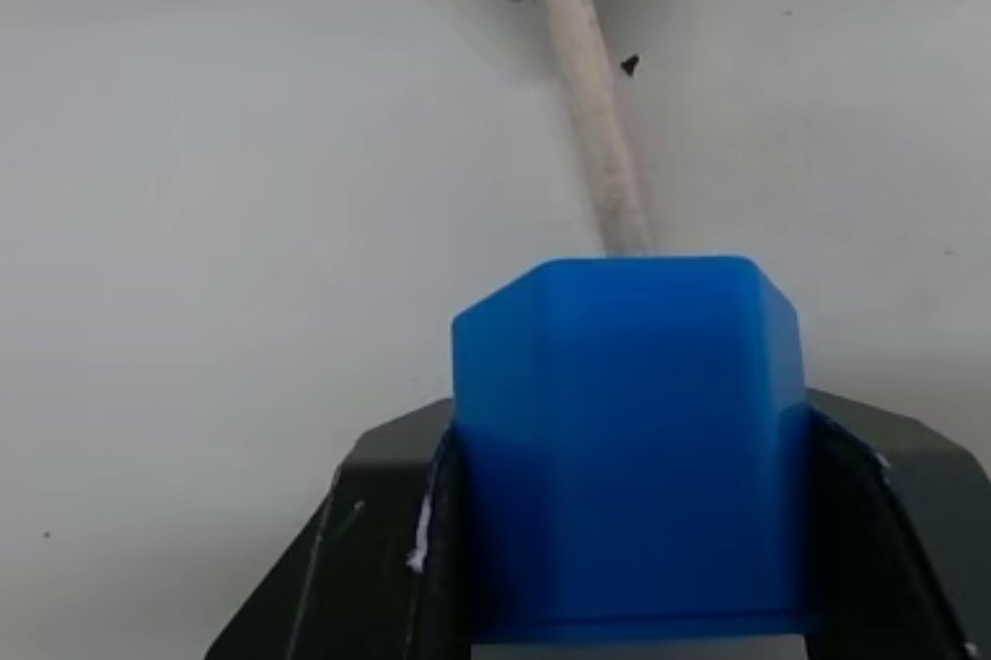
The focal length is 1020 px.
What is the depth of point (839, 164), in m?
0.11
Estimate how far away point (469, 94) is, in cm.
11.8
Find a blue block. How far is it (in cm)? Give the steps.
Position in the image: (624, 438)
Edges: (625, 260), (639, 640)
Size in pixels = sqrt((639 - 625)^2 + (640 - 260)^2) = 380 px
True size: about 2.9 cm
Distance = focal length * true size / size in pixels = 1020 * 2.9 / 380 = 7.8 cm
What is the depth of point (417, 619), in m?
0.07
